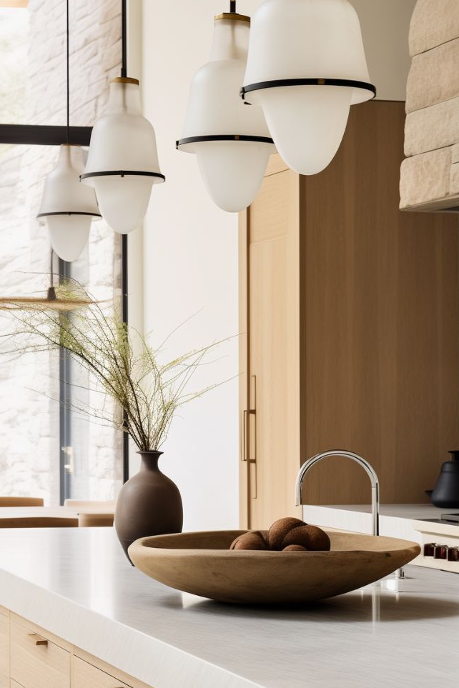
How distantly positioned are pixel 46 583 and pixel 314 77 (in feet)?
3.73

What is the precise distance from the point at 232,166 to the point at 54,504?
5273 millimetres

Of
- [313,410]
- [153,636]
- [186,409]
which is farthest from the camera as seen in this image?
[186,409]

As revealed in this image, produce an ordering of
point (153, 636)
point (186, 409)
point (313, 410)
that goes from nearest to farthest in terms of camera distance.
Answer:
point (153, 636) → point (313, 410) → point (186, 409)

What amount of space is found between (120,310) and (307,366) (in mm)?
2895

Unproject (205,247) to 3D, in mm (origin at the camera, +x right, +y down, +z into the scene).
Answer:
(-112, -443, 6577)

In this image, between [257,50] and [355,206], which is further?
[355,206]

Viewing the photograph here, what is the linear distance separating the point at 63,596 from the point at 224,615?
381 millimetres

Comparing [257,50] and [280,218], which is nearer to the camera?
[257,50]

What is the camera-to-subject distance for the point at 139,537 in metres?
3.27

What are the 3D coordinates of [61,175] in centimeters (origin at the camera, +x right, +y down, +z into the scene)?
(-54, -54, 453)

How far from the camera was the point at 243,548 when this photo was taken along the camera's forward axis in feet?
8.05

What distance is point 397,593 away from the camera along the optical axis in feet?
8.63

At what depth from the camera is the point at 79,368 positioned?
25.9 feet

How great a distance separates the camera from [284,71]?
229 centimetres

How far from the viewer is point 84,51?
318 inches

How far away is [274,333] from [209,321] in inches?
43.9

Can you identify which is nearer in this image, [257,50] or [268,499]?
[257,50]

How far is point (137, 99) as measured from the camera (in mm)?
3599

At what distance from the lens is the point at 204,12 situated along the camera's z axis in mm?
6664

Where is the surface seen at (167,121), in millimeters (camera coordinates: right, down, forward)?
(-313, -1117, 7206)

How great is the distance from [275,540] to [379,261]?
293 cm

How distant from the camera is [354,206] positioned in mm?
5241
